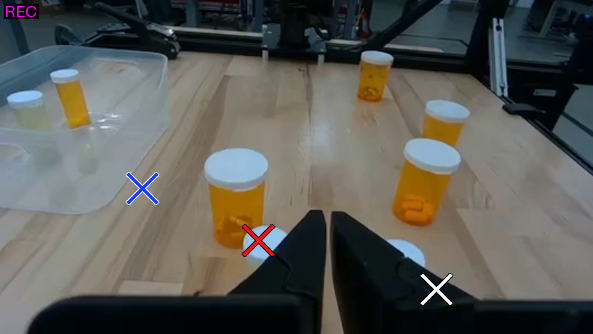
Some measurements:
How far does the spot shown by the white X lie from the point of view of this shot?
6.1 cm
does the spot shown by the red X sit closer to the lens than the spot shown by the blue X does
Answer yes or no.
yes
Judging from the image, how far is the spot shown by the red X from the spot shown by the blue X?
18.1 cm
